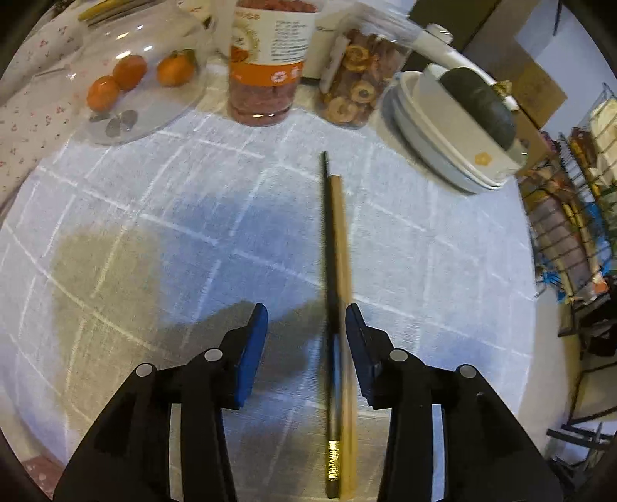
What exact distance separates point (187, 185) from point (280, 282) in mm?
90

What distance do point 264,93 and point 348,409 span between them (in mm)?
217

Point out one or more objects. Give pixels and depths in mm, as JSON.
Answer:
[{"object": "white checked tablecloth", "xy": [154, 231], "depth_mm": 125}, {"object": "black chopstick", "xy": [330, 247], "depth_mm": 153}]

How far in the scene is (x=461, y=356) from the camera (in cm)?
15.3

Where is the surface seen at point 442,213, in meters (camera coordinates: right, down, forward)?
(0.125, -0.037, 0.196)

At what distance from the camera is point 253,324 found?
0.096 m

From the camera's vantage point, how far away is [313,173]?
0.170 metres

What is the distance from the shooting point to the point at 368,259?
0.158m

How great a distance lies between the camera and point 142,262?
11.8 centimetres

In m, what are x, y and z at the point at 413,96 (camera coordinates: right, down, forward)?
(0.104, -0.155, 0.182)

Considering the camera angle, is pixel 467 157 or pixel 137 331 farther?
pixel 467 157

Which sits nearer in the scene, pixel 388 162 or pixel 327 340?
pixel 327 340

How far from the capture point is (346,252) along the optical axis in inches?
5.95

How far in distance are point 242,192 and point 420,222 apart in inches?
5.63

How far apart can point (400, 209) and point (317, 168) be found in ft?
0.242

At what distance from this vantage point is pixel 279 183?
0.521 ft

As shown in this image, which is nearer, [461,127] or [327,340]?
[327,340]

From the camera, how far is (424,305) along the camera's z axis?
158 mm
